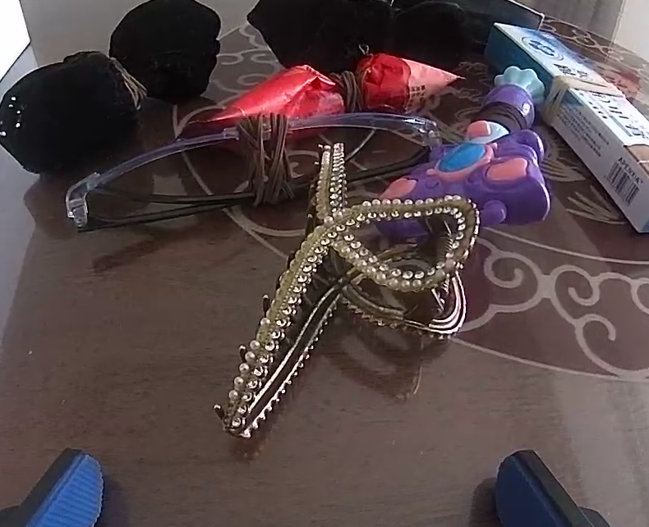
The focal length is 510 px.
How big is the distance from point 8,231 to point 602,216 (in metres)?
0.238

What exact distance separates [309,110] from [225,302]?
8.7cm

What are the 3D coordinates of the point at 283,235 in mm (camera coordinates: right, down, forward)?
(-14, -10, 169)

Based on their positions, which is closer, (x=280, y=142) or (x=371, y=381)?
(x=371, y=381)

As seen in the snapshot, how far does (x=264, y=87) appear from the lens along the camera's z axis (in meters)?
0.184

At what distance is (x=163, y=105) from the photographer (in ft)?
0.746

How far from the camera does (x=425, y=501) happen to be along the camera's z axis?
11.2 centimetres

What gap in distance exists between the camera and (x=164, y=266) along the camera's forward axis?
159mm

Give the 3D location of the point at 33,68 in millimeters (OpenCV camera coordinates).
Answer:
(-183, -131, 270)

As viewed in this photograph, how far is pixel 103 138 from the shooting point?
0.601ft

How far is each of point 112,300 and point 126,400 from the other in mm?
36

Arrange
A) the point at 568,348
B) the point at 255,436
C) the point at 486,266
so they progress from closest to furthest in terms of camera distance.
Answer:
the point at 255,436
the point at 568,348
the point at 486,266

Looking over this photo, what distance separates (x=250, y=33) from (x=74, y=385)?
239mm

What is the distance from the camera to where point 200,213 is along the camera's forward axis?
17.5cm

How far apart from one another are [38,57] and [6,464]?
11.06 inches

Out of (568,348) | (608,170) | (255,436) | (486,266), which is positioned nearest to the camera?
(255,436)

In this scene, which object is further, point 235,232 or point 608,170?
point 608,170

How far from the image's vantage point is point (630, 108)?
20.7cm

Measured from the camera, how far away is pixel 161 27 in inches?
8.04

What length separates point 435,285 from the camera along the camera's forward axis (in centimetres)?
12.5

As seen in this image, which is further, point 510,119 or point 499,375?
point 510,119

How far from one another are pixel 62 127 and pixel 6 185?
0.045m

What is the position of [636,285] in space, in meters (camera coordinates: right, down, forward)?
(0.116, 0.005, 0.162)
